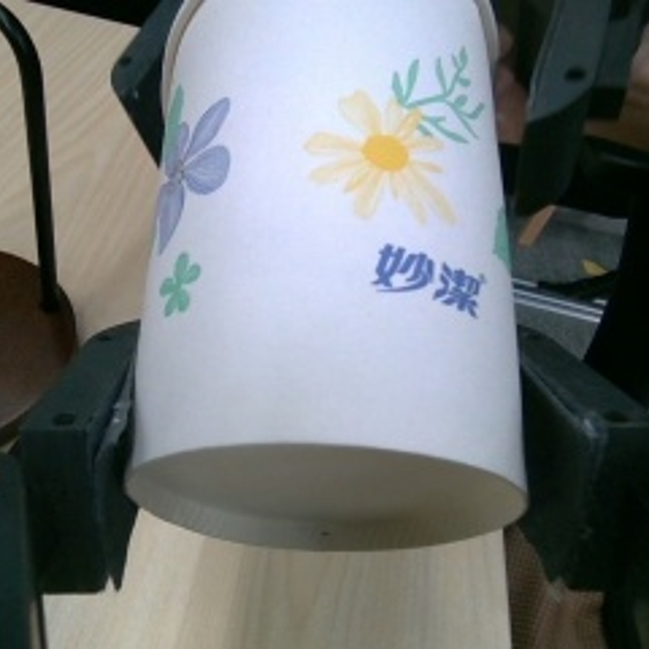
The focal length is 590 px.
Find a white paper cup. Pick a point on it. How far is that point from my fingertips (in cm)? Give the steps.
Where the fingertips would meet: pixel (307, 363), depth ≈ 11.4 cm
White paper cup: pixel (325, 412), depth ≈ 5.7 cm
Forward = object depth - fingertip depth = 5.7 - 11.4 = -5.7 cm
Right of the fingertips ≈ -0.3 cm
Down from the fingertips ≈ 0.1 cm
Distance = √(forward² + right² + down²) = √((-5.7)² + (-0.3)² + 0.1²) = 5.7 cm
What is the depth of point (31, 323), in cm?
24.1
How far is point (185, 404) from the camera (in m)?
0.063
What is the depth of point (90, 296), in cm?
27.2
